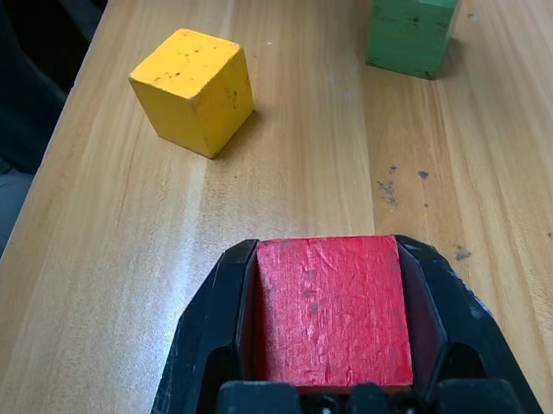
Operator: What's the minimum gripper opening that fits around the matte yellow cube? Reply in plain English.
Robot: I'd say 0.061 m.
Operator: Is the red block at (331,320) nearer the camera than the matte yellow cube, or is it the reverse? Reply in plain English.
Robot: Should be the red block.
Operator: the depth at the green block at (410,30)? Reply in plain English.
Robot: Maybe 0.200 m.
